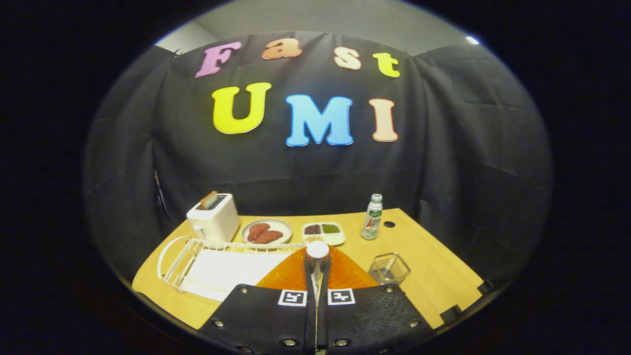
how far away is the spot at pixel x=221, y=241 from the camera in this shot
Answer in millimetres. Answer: ~437 millimetres
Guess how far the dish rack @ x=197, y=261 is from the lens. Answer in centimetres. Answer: ~35.6 centimetres
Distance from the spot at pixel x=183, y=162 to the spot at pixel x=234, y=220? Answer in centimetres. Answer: ~49.9 centimetres
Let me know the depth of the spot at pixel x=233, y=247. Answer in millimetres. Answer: ~470 millimetres
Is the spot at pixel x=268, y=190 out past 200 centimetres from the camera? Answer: no
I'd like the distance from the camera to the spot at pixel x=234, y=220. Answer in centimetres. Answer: ~58.3 centimetres
